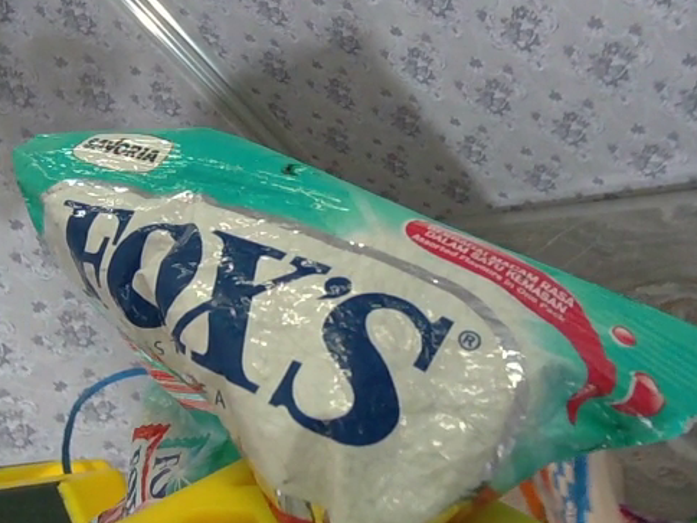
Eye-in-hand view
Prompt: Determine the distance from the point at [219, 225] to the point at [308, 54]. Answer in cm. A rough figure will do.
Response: It's about 61 centimetres.

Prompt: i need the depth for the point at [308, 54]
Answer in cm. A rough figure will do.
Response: It's roughly 65 centimetres from the lens.

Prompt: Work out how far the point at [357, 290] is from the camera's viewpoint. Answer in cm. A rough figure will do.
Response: It's roughly 7 centimetres from the lens.

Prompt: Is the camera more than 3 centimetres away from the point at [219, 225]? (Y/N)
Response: Y

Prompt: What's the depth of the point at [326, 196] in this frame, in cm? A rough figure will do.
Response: That's 9 centimetres.

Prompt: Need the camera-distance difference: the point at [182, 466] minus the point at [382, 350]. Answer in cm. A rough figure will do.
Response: I'd say 4 centimetres.

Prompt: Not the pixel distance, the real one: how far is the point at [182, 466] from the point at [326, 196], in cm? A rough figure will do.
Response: 6 centimetres or so.

